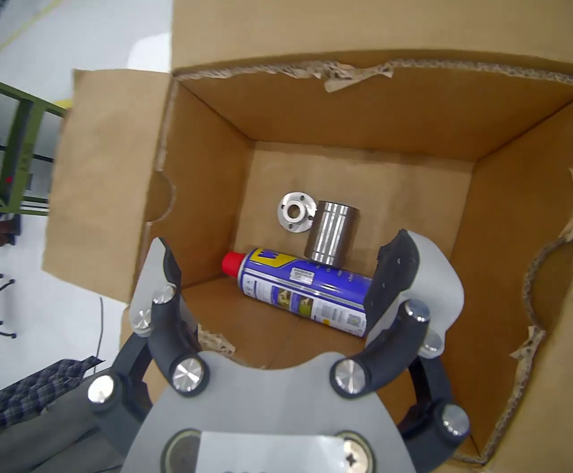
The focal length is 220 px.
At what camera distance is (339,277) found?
234mm

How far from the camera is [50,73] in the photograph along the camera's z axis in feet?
5.88

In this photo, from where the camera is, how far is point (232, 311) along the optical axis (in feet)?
0.78

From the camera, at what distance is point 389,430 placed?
0.05 meters

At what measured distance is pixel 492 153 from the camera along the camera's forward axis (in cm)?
18.8

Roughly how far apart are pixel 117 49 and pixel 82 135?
2.06 meters

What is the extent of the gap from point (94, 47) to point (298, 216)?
248.2 cm

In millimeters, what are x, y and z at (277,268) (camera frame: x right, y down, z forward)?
(0, 44, 251)

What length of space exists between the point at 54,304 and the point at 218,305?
2116 mm

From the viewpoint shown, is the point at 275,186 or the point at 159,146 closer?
the point at 159,146

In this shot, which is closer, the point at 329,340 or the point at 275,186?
the point at 329,340

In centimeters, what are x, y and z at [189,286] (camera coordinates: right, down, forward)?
(-11.2, 7.0, 27.2)

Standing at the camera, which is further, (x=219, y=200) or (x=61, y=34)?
(x=61, y=34)

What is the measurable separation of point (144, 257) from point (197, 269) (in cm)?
8.0

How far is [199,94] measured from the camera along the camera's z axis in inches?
8.27

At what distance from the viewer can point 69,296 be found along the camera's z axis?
1.47m

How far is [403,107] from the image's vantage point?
161 mm
